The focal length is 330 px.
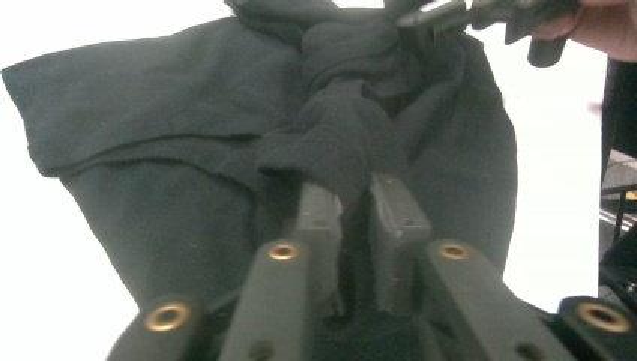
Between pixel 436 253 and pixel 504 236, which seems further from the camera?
pixel 504 236

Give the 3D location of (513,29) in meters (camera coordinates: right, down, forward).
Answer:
(0.121, -0.093, 0.200)

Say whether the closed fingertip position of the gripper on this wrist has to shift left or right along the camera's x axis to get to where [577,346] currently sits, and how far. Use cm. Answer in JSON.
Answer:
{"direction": "right", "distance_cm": 3.0}

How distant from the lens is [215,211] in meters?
0.165

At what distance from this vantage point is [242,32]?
0.888ft

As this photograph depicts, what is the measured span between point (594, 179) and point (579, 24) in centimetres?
11.2

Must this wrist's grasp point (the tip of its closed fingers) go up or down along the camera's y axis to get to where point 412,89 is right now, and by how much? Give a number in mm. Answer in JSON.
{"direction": "up", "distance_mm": 66}

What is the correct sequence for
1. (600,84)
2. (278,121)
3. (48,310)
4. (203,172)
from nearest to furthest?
(48,310)
(203,172)
(278,121)
(600,84)

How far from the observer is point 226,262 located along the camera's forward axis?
0.148 metres

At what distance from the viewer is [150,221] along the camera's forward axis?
15.7 centimetres

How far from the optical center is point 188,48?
0.796 feet

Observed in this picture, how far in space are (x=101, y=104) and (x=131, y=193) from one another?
76 millimetres

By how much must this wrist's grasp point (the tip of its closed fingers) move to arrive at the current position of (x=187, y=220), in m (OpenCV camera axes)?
(-0.075, 0.013, 0.048)

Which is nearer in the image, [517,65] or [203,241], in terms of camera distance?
[203,241]

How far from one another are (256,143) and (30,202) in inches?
4.43

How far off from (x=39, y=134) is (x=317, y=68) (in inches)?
6.50

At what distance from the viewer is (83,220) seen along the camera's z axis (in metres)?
0.153

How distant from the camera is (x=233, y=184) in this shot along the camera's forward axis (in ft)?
0.573

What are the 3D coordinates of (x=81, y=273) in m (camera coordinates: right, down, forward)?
(-0.101, 0.040, 0.138)

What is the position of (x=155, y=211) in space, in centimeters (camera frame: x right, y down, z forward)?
(-8.1, 1.6, 16.1)

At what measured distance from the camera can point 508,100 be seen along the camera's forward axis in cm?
27.5

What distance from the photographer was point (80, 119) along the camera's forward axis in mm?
192

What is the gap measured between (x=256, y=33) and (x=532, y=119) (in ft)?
0.780

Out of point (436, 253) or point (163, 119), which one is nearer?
point (436, 253)

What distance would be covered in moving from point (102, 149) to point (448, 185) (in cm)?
19.5

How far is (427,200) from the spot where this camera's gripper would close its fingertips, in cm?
8.5

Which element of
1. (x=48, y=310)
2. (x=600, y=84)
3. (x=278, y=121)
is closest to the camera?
(x=48, y=310)
